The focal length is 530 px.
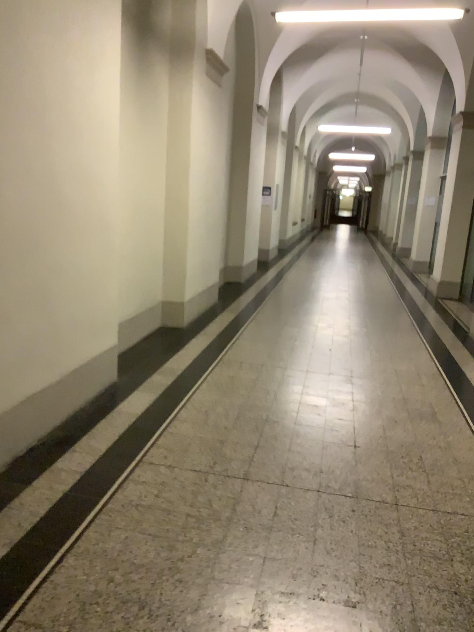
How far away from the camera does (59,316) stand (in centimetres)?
325

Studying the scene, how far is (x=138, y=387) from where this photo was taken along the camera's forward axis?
13.7ft

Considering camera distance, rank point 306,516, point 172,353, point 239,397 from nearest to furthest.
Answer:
point 306,516 → point 239,397 → point 172,353

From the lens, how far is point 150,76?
481 centimetres

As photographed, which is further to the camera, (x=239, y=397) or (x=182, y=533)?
(x=239, y=397)

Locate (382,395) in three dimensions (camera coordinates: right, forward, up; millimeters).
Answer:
(1187, 4277, -696)

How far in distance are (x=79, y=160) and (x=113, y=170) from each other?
62 centimetres

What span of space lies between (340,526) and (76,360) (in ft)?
6.56

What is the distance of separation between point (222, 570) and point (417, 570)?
839mm

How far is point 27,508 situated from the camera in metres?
2.49

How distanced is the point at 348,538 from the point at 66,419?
1.94m

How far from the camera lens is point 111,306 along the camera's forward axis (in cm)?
410

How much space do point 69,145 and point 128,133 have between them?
5.07 feet

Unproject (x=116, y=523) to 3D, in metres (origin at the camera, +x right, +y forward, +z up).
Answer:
(-0.55, 2.43, -0.99)

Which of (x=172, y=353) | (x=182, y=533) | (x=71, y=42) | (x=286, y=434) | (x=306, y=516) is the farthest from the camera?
(x=172, y=353)

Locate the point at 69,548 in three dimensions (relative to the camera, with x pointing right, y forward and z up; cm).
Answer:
(-71, 224, -101)

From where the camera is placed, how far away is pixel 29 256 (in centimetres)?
287

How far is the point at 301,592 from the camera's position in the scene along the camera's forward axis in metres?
2.08

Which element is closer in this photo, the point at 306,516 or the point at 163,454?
the point at 306,516

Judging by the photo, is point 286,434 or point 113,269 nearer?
point 286,434

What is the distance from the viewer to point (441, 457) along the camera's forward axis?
328 cm

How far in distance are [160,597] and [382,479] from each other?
150 cm

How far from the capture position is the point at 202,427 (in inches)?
139
